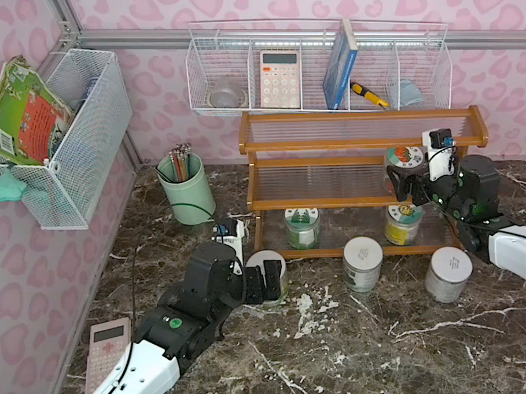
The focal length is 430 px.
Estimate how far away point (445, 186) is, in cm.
79.2
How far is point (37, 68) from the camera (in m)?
0.858
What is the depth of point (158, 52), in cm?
101.1
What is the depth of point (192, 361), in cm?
56.8
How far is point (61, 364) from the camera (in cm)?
92.4
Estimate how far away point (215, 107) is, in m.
0.979
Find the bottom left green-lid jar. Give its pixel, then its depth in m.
(301, 224), 0.973 m
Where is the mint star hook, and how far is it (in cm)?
(7, 188), 63.7 cm
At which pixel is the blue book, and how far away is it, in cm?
(338, 72), 90.5 cm
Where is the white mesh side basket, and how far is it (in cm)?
(61, 192), 74.0 cm
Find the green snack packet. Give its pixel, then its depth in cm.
(28, 116), 75.2 cm
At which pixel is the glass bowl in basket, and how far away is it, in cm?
(221, 97), 98.0 cm
